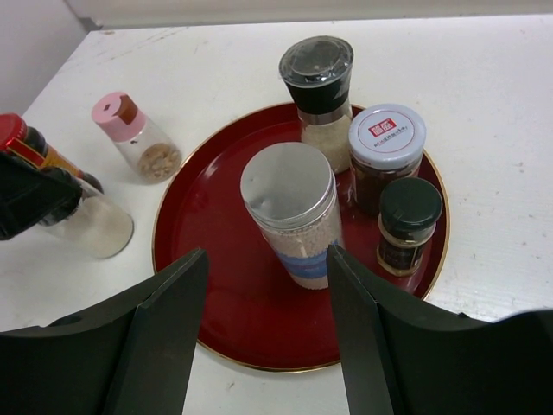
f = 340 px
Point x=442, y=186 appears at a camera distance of 12.5 in.
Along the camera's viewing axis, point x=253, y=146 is 16.9 in out.
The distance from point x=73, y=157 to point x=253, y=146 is 11.3 in.
